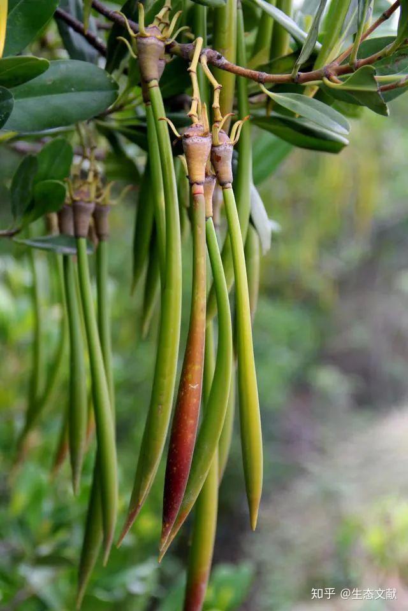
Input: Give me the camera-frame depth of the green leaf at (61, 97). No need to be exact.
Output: ~0.49 m
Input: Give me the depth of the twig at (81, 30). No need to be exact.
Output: ~0.52 m
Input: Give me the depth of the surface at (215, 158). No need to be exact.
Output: ~0.42 m
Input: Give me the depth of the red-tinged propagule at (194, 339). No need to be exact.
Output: ~0.40 m
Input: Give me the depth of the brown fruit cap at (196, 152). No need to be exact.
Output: ~0.41 m
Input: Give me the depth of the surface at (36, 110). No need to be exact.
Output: ~0.49 m
